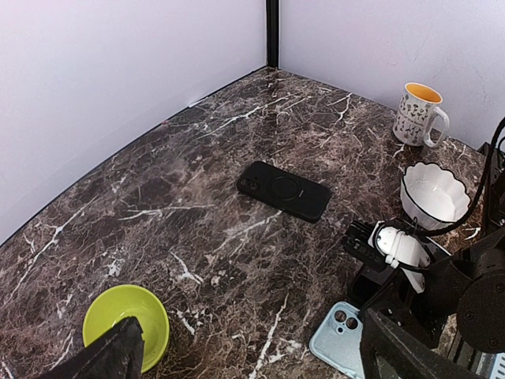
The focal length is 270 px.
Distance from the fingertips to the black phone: 35.3cm.
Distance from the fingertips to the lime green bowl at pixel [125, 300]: 27.4cm.
